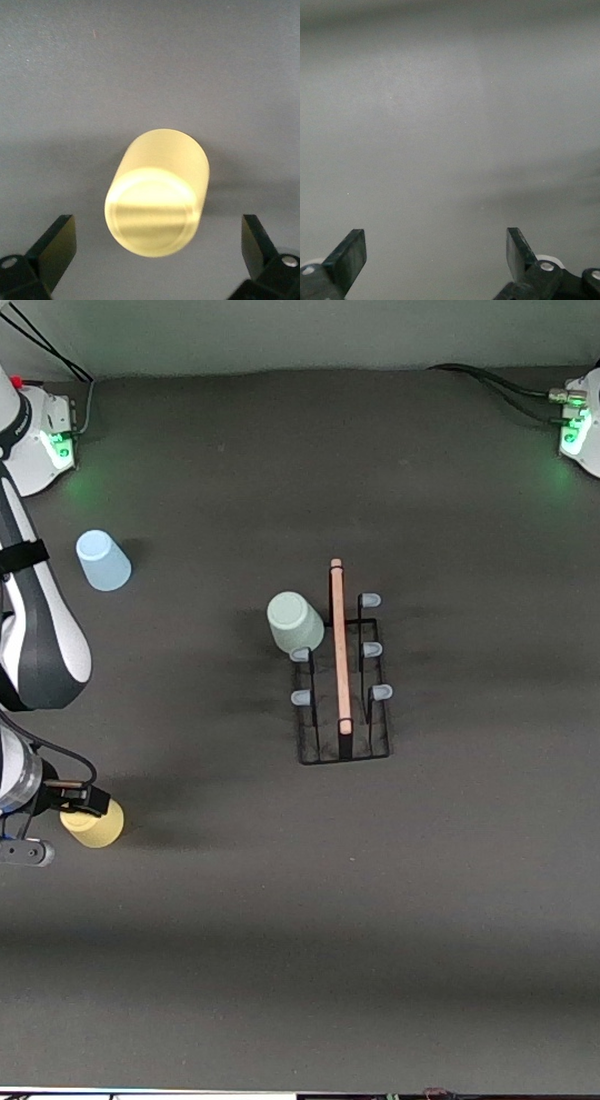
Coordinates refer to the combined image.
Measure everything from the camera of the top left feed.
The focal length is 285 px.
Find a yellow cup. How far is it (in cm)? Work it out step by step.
Position in the image: (158, 194)
Endpoints: (113, 178), (202, 207)
Span in the image = √((202 - 113)² + (207 - 178)²) = 94 px
Real span ≈ 5.8 cm
Distance from the camera = focal length · real span / span in the image = 285 · 5.8 / 94 = 17.6 cm
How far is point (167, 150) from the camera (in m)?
0.20
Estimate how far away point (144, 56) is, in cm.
23.3
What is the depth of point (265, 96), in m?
0.23
